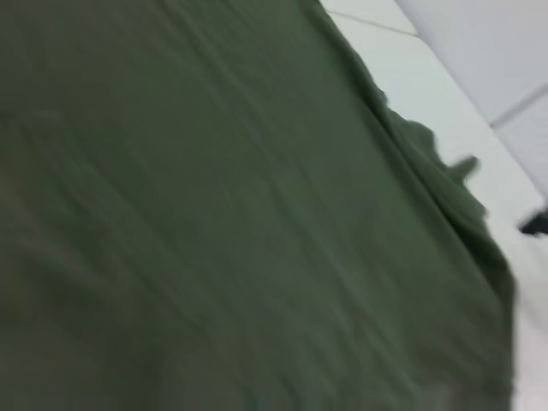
Question: Would the spot at pixel 327,264 be farther from the viewpoint than the spot at pixel 487,111? Yes or no?
Answer: no

Question: Tell me if the spot at pixel 421,114 is nearer to the camera than 30 centimetres. Yes or no?
Answer: no

Question: How much further away from here is the spot at pixel 247,244 than the spot at pixel 69,151?
Answer: roughly 4.2 centimetres

Question: Is the spot at pixel 56,120 at less than 20 centimetres from the camera? Yes or no?
Answer: no

Question: depth of the spot at pixel 143,352
Answer: roughly 20.4 centimetres

Question: how far is the spot at pixel 143,352 from the spot at pixel 327,264 in real life
Answer: roughly 14.3 centimetres

Question: Judging from the image, how far is the spot at pixel 69,151 from the spot at pixel 56,120?
Answer: roughly 1.9 centimetres

